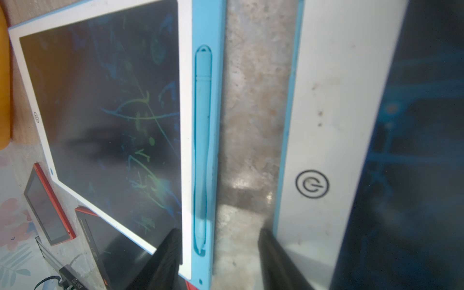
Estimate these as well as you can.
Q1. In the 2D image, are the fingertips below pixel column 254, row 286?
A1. no

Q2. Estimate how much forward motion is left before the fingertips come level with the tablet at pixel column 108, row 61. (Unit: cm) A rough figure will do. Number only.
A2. 6

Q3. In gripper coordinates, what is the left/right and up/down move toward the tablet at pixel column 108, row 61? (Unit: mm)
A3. left: 82, up: 86

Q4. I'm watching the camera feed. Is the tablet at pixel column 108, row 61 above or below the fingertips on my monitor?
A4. above

